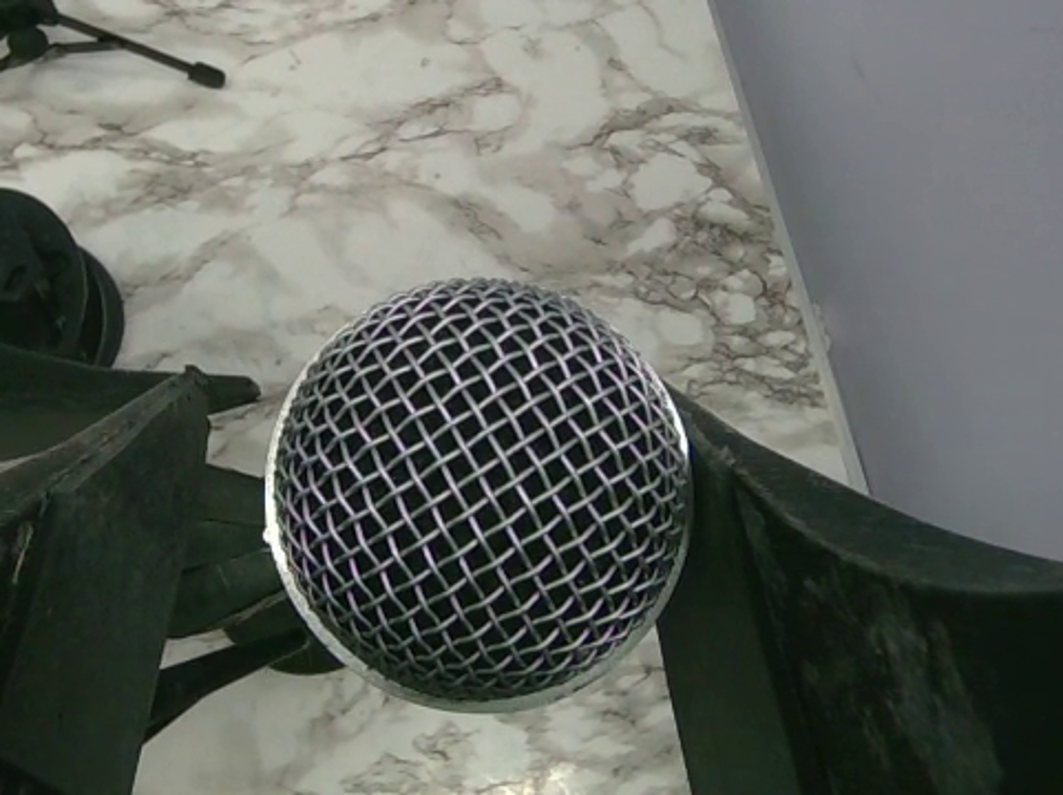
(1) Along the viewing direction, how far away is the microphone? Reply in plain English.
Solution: The microphone appears at a camera distance of 10.3 centimeters.
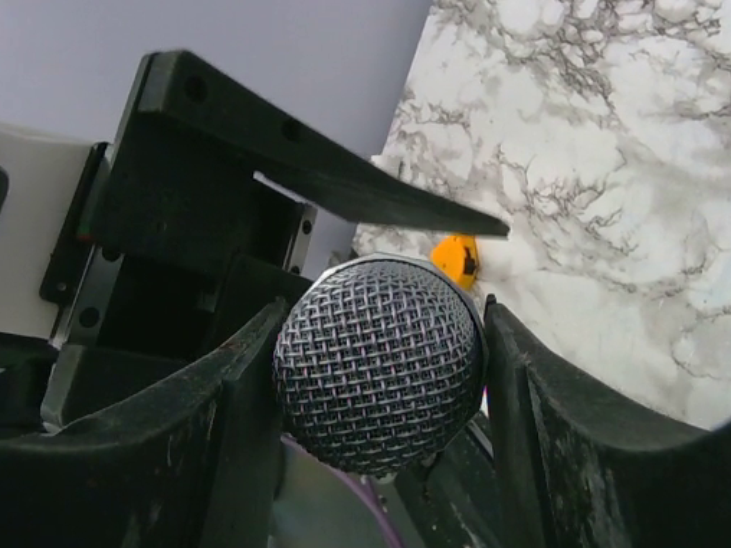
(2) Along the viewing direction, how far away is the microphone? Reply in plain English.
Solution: The microphone appears at a camera distance of 10.7 centimeters.
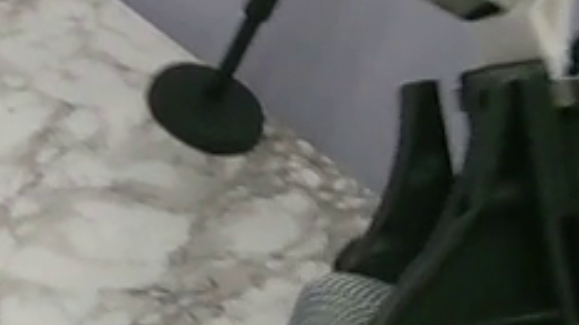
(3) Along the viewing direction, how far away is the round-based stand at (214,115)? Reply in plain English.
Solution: The round-based stand at (214,115) appears at a camera distance of 85.1 centimeters.
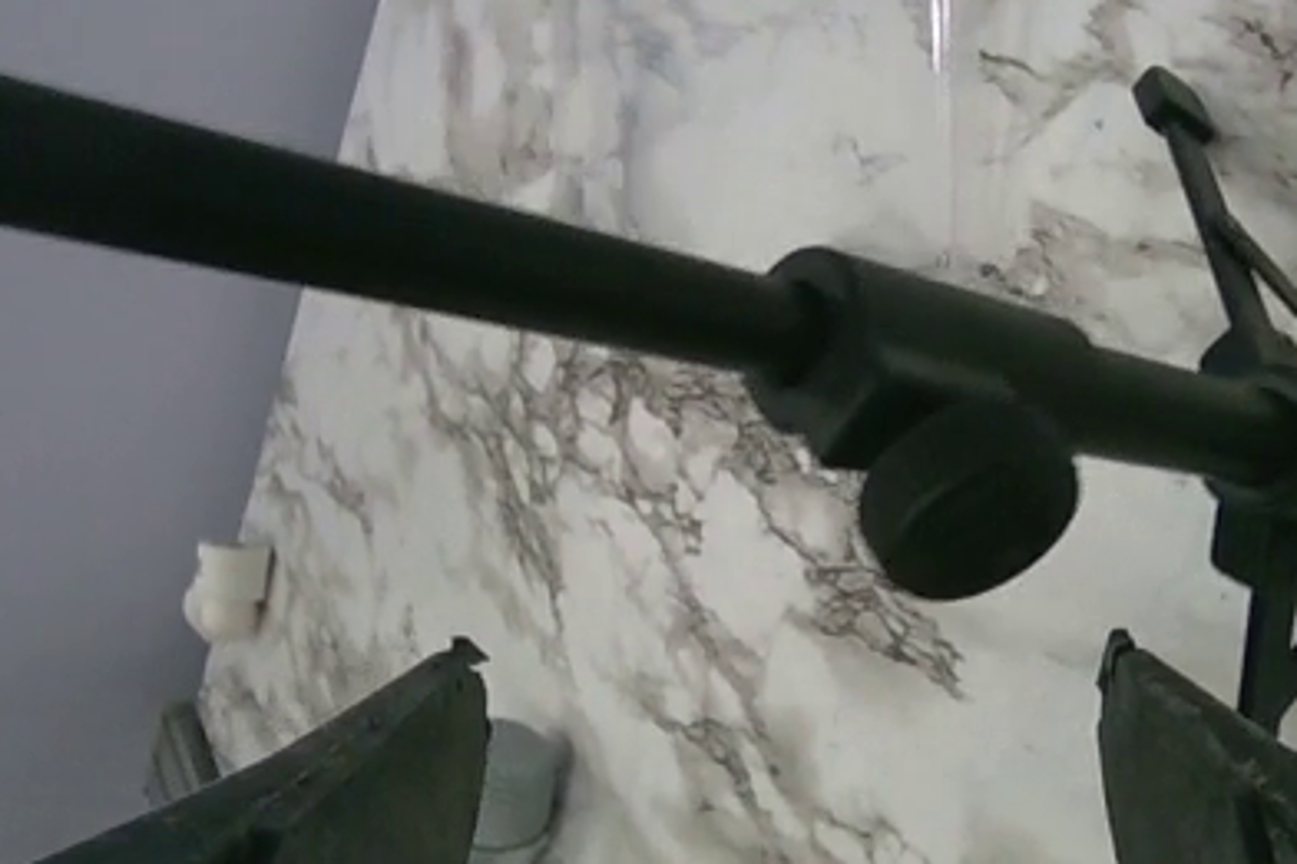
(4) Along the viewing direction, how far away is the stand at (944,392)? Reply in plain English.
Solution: The stand at (944,392) appears at a camera distance of 12.9 centimeters.
